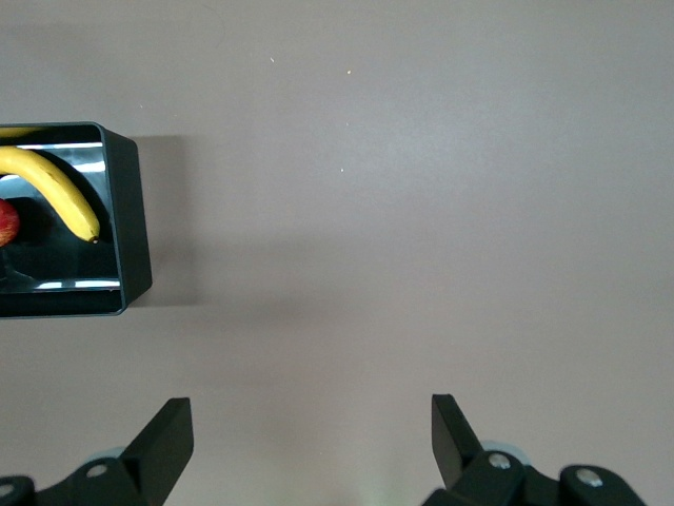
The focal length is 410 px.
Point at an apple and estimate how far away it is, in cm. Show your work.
Position in the image: (7, 225)
Endpoints: (10, 203), (10, 241)
Size in the image = 241 - 203 = 38 px
Real size ≈ 5.3 cm
Depth = focal length * real size / size in the image = 410 * 5.3 / 38 = 57.2 cm
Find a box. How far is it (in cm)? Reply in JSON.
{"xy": [132, 211], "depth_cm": 55.4}
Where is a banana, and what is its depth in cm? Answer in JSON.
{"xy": [57, 191], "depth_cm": 53.5}
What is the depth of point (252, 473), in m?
0.667
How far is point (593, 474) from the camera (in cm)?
9.4
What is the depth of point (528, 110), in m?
0.567
